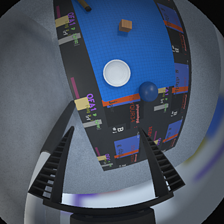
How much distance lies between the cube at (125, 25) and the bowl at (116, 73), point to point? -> About 15.9 cm apart.
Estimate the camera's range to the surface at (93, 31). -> I'd say 18.9 cm.
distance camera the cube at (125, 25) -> Maybe 17.2 cm.
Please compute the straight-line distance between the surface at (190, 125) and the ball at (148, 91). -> 263.1 cm or so.
